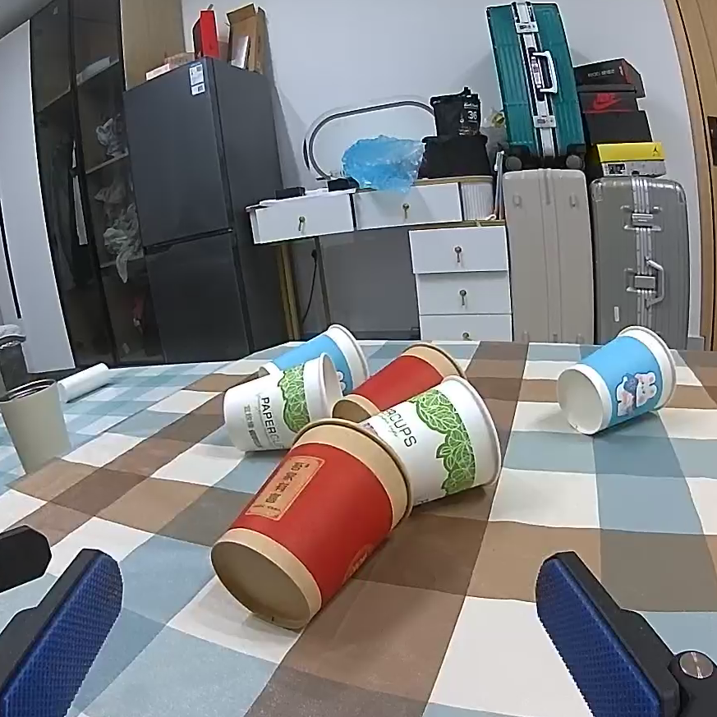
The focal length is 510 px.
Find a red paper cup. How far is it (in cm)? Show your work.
Pixel: (339, 489)
Edges: (242, 603), (382, 443)
Size in the image = sqrt((382 - 242)^2 + (603 - 443)^2) = 213 px
True size ≈ 10.1 cm
Depth = focal length * true size / size in the image = 510 * 10.1 / 213 = 24.2 cm
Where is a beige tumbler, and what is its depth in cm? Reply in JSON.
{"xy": [34, 411], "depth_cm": 55.4}
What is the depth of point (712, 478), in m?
0.262
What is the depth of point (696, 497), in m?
0.248
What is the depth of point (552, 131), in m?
1.412
